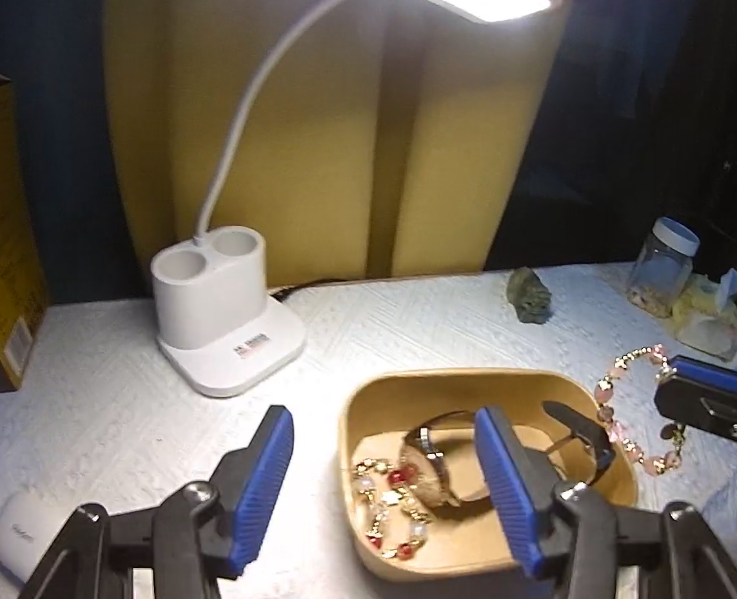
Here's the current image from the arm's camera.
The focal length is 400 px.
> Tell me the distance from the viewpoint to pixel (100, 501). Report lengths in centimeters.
17.3 cm
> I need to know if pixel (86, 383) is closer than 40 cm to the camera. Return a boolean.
true
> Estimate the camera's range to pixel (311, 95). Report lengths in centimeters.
26.6 cm
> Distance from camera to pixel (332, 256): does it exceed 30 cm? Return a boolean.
true
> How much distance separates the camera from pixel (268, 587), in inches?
6.3 in
